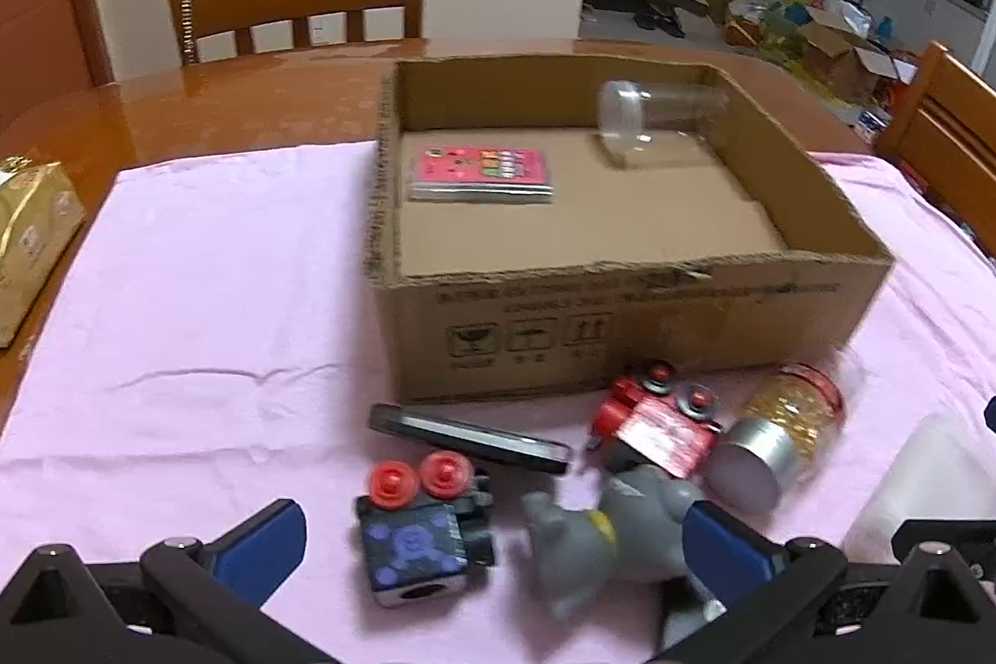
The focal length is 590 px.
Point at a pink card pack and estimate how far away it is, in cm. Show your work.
Position in the image: (480, 174)
Edges: (412, 172), (550, 175)
Size in pixels = √((550 − 412)² + (175 − 172)²) = 138 px
Physical size ≈ 8.6 cm
Distance = focal length × physical size ÷ size in pixels = 590 × 8.6 ÷ 138 = 36.8 cm
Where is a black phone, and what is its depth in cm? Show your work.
Position in the image: (470, 437)
Edges: (370, 413), (570, 465)
Size in pixels = √((570 − 370)² + (465 − 413)²) = 207 px
Physical size ≈ 8.5 cm
Distance = focal length × physical size ÷ size in pixels = 590 × 8.5 ÷ 207 = 24.2 cm
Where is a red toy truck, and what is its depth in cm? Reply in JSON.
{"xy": [660, 421], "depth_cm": 23.7}
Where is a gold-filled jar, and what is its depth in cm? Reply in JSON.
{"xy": [786, 429], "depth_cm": 22.0}
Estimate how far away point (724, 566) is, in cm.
11.2
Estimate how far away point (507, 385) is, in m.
0.27
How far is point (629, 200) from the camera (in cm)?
35.9
